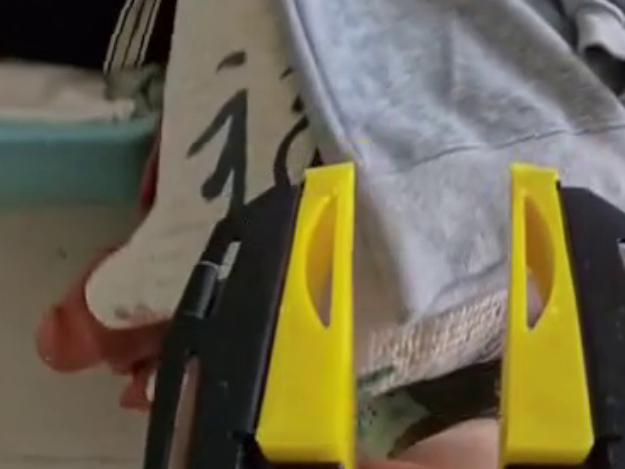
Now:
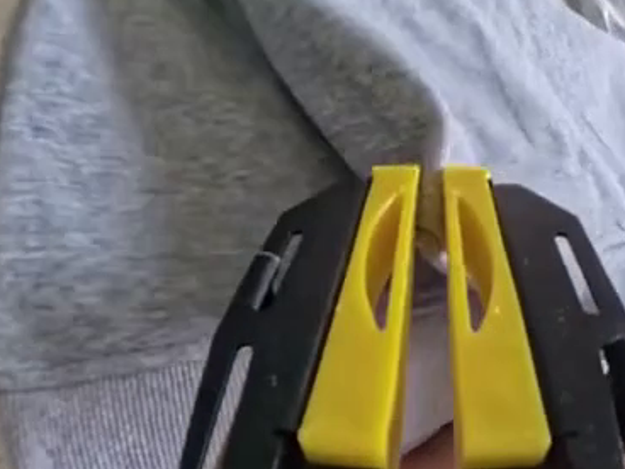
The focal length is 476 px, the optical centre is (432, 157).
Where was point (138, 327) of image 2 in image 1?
[407, 162]
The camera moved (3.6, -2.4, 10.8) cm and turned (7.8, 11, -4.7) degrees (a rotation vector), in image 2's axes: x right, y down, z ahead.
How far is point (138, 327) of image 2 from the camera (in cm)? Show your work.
Same point in image 1: (407, 162)
Lens distortion: too large to triangulate
Estimated depth ≈ 13.8 cm
